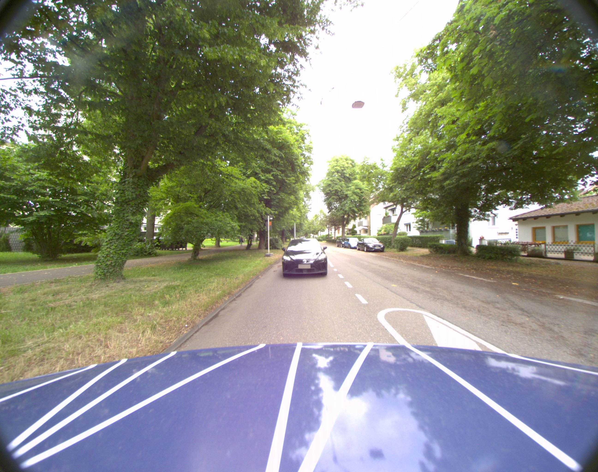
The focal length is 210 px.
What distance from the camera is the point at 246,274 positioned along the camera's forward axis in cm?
856

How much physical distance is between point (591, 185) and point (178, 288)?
54.3 ft

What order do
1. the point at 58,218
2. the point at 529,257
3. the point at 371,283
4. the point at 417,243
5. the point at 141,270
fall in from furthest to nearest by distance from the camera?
the point at 417,243, the point at 529,257, the point at 58,218, the point at 141,270, the point at 371,283

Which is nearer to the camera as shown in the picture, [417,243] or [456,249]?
[456,249]

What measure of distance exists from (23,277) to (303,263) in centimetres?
994

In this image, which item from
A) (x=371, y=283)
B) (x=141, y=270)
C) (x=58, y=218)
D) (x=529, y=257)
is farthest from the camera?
(x=529, y=257)

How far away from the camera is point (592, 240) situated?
40.7ft

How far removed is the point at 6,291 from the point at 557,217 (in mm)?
25896

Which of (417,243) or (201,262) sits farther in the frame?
(417,243)

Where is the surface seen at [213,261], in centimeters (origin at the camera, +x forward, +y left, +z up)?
(1323, 547, -142)

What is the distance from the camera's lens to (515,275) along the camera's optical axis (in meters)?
8.55

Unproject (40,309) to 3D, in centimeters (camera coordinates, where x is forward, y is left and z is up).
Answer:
(419, 517, -141)

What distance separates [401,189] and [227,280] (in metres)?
10.7

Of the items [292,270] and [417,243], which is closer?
[292,270]

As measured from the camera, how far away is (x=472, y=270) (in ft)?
32.0

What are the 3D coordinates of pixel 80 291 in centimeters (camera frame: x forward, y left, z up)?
(533, 557, -136)

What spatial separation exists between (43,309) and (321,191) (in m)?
37.1

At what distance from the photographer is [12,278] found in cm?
727

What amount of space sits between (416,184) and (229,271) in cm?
1248

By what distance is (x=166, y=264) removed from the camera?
11.5 metres

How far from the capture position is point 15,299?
16.6 ft

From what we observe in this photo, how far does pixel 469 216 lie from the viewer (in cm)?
1224

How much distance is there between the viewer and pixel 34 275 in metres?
7.88
